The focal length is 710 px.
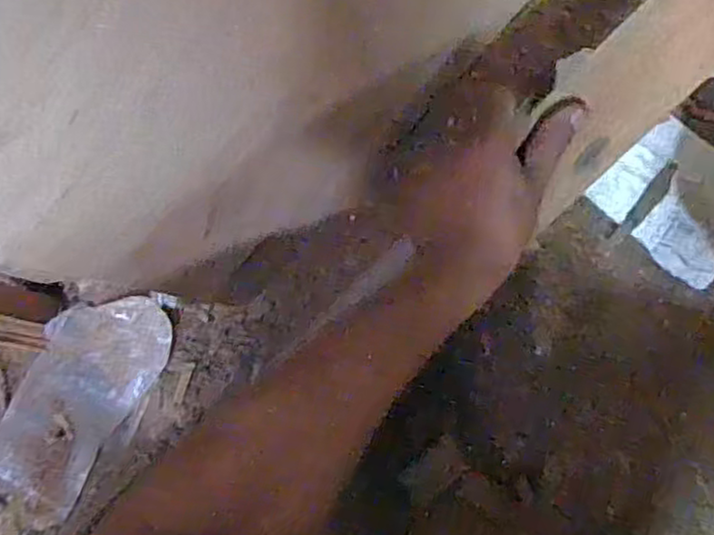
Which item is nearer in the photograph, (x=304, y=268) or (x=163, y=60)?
(x=163, y=60)

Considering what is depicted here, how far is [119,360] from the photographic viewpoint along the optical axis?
66.1cm

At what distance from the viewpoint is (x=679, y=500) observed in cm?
61.4

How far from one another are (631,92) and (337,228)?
267 millimetres

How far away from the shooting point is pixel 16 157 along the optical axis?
334 mm

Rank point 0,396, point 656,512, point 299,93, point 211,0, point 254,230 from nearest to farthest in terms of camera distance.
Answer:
point 211,0
point 299,93
point 254,230
point 656,512
point 0,396

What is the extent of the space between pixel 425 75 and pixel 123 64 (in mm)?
293

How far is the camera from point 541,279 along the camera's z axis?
625mm

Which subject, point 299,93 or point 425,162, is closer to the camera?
point 299,93

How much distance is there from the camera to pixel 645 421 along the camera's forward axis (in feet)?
2.04

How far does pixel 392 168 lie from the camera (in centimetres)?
62.2

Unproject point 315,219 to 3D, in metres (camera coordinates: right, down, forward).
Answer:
(-0.037, -0.041, 0.617)

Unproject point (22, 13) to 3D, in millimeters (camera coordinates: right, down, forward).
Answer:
(-134, -101, 284)

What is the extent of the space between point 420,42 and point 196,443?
41.8 centimetres

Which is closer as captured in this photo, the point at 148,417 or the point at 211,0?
the point at 211,0

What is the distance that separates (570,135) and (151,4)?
0.918ft

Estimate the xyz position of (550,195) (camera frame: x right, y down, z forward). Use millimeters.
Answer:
(129, -48, 479)

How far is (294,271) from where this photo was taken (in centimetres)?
64.3

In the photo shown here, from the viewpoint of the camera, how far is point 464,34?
22.64 inches

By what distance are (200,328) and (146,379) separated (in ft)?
0.23

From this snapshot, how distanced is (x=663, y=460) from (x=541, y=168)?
0.31m

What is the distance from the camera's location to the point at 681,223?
61.0 centimetres

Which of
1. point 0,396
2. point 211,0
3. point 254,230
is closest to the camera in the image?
point 211,0
